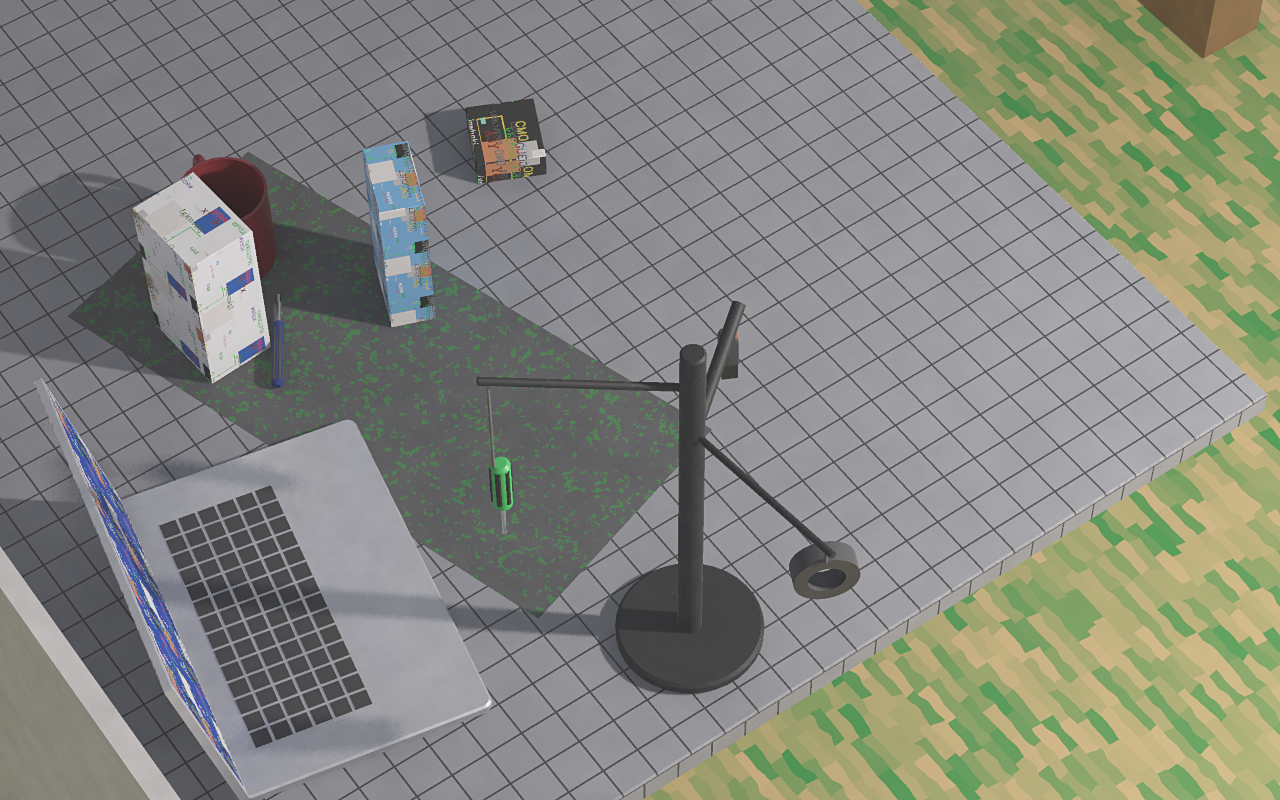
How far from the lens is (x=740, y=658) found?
285.6 centimetres

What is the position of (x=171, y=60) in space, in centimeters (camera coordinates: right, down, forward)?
(-49.3, -35.7, 332.1)

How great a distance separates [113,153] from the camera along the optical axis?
10.641 ft

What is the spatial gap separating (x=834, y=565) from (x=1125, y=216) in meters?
1.94

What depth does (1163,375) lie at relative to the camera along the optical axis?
120.61 inches

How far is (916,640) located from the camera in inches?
156.87

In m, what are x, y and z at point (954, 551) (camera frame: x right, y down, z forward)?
(0.293, 0.141, 2.942)

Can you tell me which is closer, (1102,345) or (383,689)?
(383,689)

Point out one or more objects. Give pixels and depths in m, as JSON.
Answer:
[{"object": "box", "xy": [202, 277], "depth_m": 2.943}]

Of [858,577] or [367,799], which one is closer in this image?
[858,577]

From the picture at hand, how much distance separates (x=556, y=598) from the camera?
2913 mm

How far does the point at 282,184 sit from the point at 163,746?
26.13 inches

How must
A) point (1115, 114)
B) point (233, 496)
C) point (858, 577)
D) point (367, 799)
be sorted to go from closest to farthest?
1. point (858, 577)
2. point (367, 799)
3. point (233, 496)
4. point (1115, 114)

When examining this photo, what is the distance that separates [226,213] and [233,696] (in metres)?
0.46

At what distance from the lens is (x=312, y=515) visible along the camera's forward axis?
9.697ft

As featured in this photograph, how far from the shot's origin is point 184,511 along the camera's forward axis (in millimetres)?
2959

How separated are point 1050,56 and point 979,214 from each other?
4.767 feet

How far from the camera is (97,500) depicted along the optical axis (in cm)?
273.9
